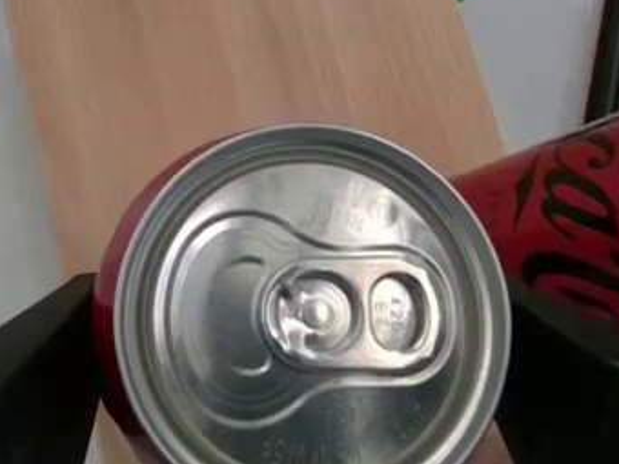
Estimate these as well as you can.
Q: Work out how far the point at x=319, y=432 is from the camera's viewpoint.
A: 3.4 inches.
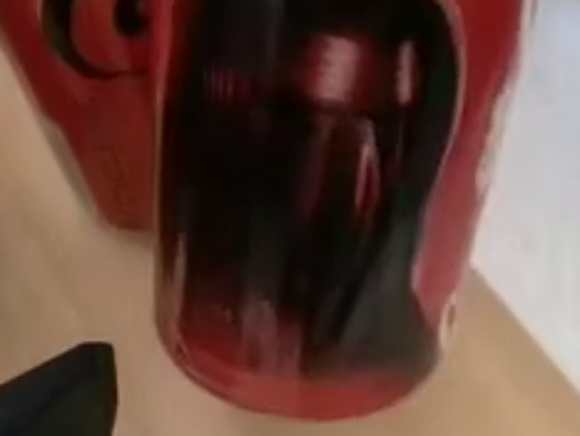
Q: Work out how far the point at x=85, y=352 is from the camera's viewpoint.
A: 4.0 inches.
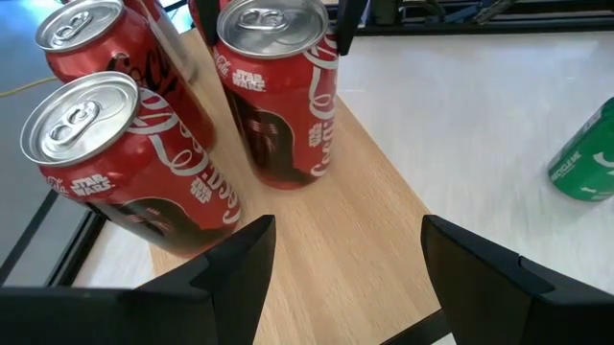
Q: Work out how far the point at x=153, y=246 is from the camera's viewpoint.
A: 9.4 inches.
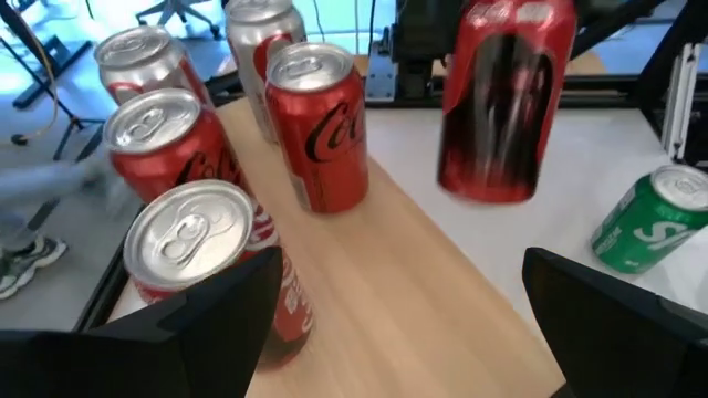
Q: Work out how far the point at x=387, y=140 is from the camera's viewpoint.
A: 22.2 inches.
